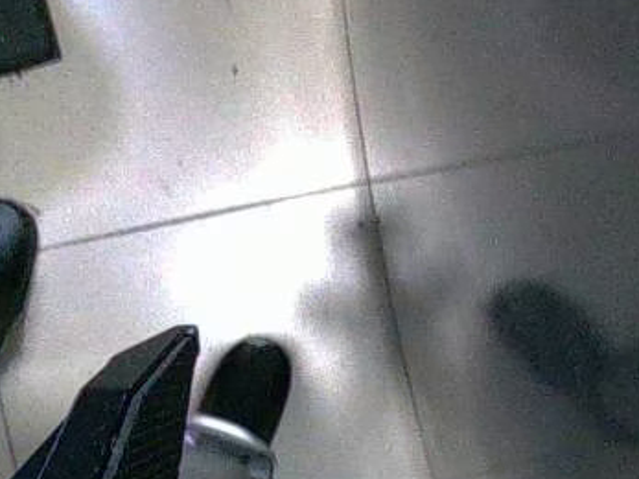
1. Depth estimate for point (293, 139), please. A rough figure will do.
approx. 66 cm
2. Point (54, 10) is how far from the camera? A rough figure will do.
approx. 67 cm
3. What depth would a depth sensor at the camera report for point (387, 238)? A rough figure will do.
approx. 64 cm
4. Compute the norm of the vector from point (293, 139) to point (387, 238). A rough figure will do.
approx. 12 cm
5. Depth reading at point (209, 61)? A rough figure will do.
approx. 66 cm
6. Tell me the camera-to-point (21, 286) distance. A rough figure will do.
approx. 64 cm
